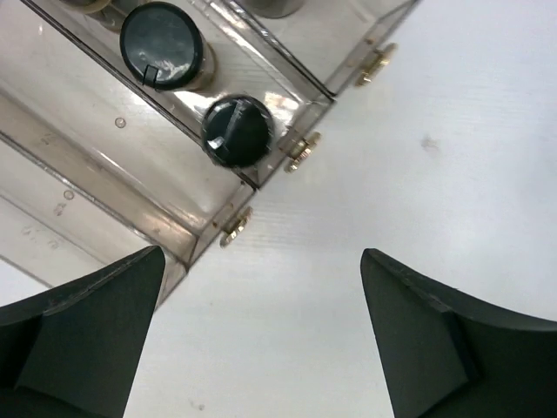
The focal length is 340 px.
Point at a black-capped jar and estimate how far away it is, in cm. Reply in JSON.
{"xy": [167, 54], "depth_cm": 16.9}
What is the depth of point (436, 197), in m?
0.315
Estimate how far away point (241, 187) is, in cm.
29.7
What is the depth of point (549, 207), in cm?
32.6
